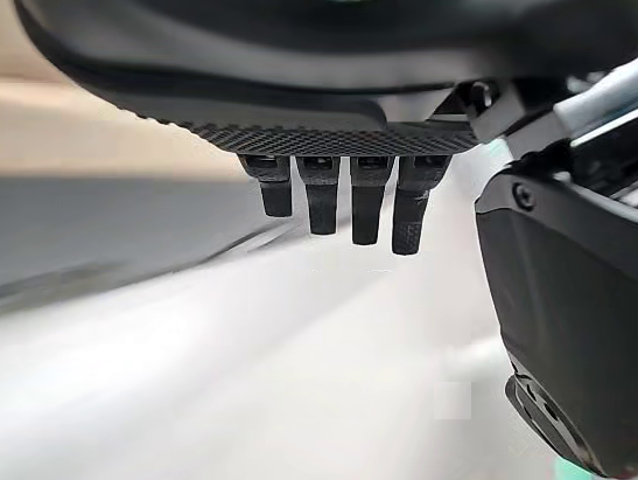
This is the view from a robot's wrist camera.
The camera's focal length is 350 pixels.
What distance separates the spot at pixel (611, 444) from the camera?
Roughly 6.6 cm
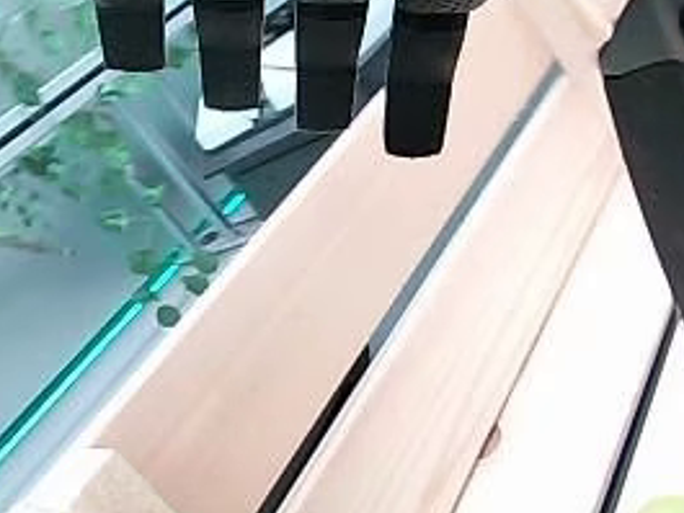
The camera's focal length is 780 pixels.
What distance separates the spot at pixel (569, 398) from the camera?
Roughly 30.9 cm
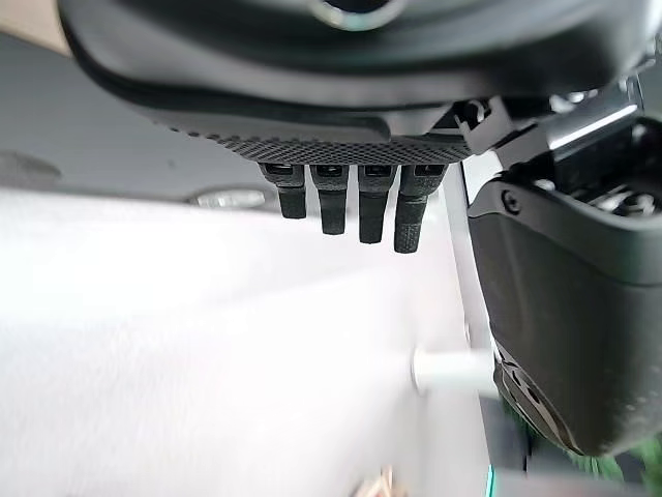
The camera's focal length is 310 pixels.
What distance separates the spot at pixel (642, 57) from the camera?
Roughly 4.3 cm
